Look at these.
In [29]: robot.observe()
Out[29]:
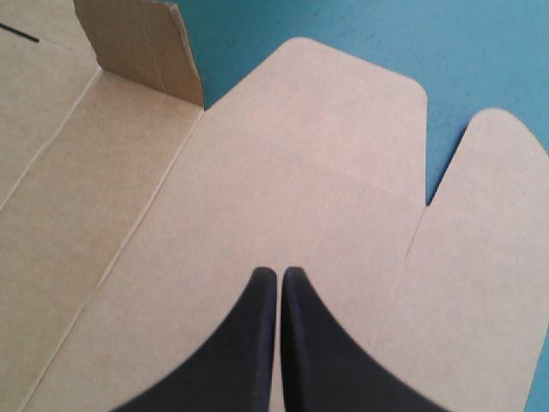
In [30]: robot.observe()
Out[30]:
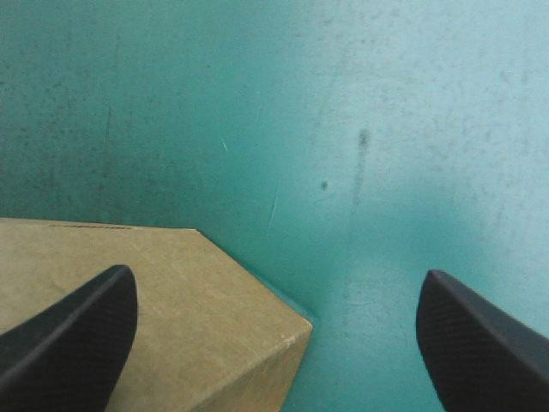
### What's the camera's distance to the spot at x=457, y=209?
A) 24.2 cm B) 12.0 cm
A) 24.2 cm

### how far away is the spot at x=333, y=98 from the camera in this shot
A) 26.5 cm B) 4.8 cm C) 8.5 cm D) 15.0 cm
A) 26.5 cm

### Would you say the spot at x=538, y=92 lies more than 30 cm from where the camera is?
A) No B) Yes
A) No

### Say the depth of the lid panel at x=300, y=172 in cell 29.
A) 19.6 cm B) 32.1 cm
B) 32.1 cm

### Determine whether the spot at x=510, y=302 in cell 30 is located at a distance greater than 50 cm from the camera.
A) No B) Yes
A) No

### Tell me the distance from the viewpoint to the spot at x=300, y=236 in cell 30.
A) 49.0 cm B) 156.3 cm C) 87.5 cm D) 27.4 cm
D) 27.4 cm

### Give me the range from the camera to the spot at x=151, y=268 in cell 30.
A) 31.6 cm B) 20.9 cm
B) 20.9 cm

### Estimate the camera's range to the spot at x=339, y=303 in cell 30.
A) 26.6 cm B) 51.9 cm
A) 26.6 cm

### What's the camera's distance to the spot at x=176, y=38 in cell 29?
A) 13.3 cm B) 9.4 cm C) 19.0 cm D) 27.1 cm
D) 27.1 cm

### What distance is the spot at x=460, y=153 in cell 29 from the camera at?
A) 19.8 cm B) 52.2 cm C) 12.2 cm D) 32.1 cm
D) 32.1 cm

